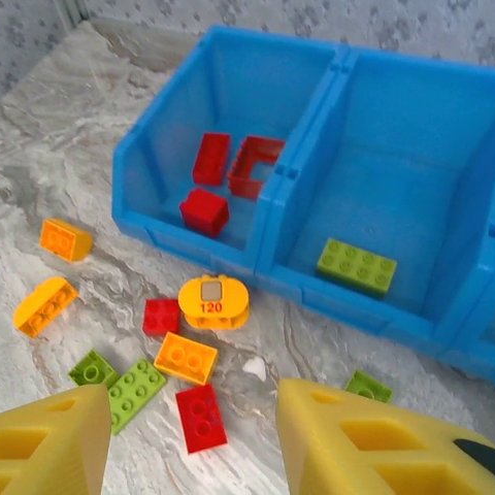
Prompt: If the orange lego at 50,298 were moved across to the opposite side of the gripper, which way would it go in the image, right or left?
Response: right

Prompt: Which side of the image, right or left, is farther from the orange lego at 50,298?
Response: right

